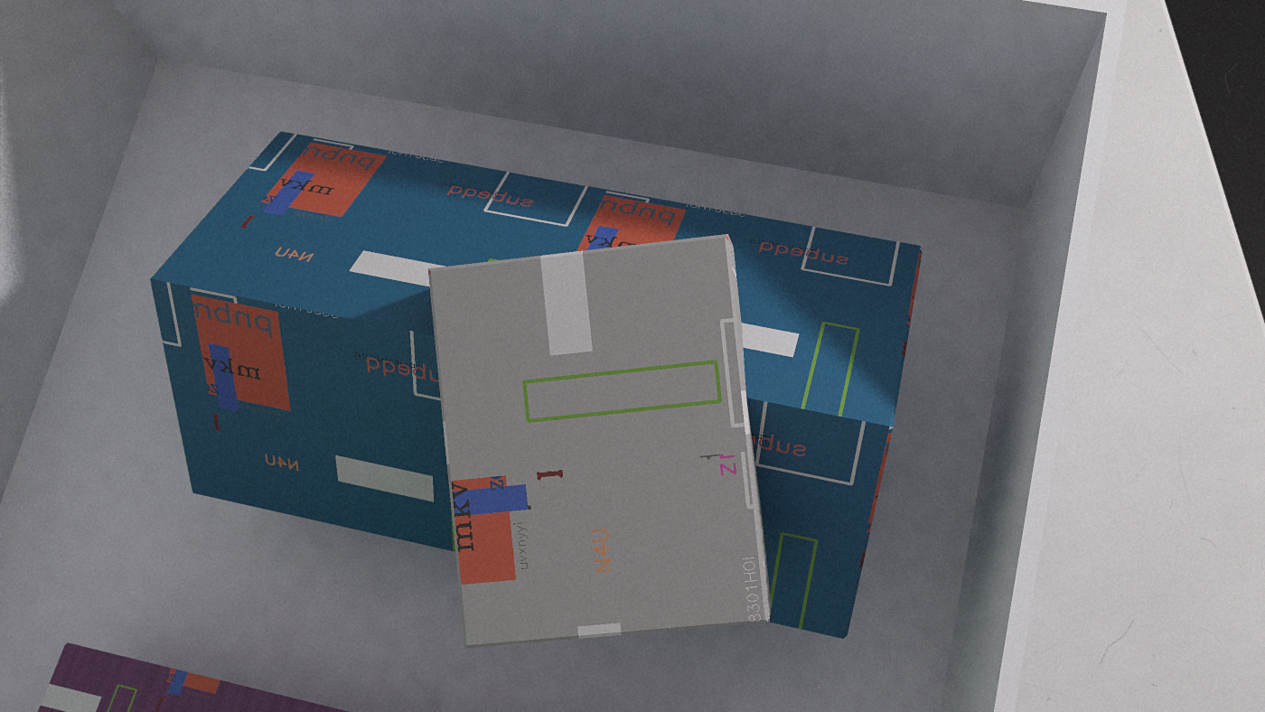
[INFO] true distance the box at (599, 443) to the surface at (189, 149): 23cm
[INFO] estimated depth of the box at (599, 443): 33cm
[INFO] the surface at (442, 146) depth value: 47cm
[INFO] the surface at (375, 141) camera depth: 48cm
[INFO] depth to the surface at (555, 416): 33cm
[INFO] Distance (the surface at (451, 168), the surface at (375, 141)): 8cm
